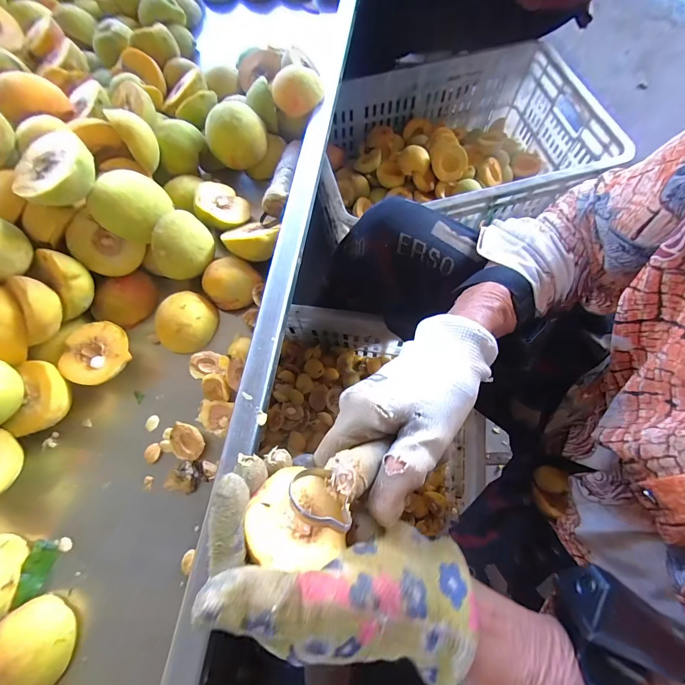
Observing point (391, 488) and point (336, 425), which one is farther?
point (336, 425)

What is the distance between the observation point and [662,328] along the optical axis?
0.243 metres

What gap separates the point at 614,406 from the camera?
0.895ft

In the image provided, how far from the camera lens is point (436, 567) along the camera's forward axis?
0.179m

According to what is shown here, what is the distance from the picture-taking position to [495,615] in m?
0.183

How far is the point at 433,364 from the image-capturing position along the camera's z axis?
0.230m

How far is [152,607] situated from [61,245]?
0.355 m

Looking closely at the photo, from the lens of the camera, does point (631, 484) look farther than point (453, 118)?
No

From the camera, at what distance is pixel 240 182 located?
1.360 feet

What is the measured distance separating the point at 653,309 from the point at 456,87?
72.5 centimetres

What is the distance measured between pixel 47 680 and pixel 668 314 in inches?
19.80

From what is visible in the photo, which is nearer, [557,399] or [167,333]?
[167,333]

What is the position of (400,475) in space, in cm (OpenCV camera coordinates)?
(3.2, 7.3, 18.3)

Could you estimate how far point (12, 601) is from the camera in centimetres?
24.8

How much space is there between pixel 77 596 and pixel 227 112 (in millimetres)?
455

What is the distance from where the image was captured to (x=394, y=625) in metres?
0.151

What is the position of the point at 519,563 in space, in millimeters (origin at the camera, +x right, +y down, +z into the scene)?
(156, 195, 295)

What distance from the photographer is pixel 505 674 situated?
16.6cm

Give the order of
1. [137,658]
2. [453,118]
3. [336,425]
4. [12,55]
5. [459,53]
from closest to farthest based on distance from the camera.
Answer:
[336,425], [137,658], [12,55], [459,53], [453,118]

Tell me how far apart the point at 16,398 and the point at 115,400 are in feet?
0.278

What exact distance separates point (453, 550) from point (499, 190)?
54.8cm

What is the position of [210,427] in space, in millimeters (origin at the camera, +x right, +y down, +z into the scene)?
(-114, 73, 289)

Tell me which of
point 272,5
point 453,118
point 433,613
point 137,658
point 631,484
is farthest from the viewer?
point 453,118
